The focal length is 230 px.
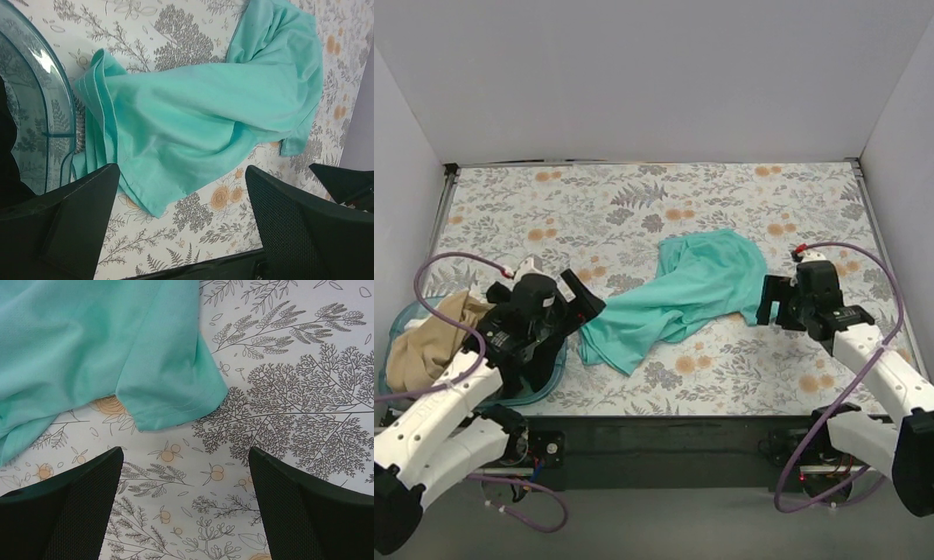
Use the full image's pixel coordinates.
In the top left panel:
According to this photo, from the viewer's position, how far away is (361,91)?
682mm

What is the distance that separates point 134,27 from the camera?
0.24 metres

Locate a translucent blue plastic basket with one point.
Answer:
(41, 125)

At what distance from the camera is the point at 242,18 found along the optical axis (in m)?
0.33

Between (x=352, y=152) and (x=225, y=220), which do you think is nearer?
(x=225, y=220)

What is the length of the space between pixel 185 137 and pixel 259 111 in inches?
4.94

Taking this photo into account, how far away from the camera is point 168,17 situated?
261 mm

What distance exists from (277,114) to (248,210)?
0.623 ft

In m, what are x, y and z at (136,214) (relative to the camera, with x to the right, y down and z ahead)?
(-0.056, 0.090, 0.282)

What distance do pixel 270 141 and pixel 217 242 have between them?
197 mm

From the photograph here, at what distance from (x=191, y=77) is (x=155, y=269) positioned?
260 mm

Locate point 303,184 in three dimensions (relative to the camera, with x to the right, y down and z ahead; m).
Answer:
(0.291, 0.102, 0.547)

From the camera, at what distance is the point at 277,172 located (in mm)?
465

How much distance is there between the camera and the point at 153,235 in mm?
303

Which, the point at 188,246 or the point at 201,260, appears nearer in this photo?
the point at 188,246

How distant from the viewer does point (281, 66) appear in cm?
35.2

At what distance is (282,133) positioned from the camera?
398mm

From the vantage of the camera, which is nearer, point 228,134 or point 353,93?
point 228,134
